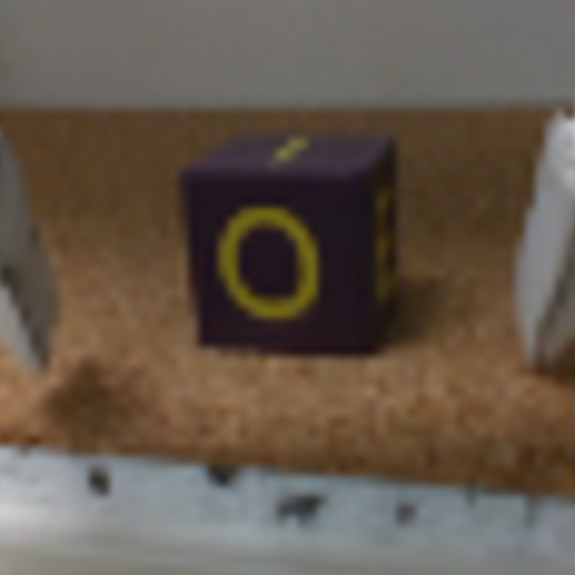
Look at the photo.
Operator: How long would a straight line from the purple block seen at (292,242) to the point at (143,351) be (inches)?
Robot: 1.5 in
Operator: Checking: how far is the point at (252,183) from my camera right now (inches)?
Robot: 7.6 in
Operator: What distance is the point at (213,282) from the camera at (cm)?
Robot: 20.2 cm
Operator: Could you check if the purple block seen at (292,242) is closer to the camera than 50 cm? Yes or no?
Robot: yes
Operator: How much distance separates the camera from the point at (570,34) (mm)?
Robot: 431 mm
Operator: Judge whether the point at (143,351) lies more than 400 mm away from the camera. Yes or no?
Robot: no
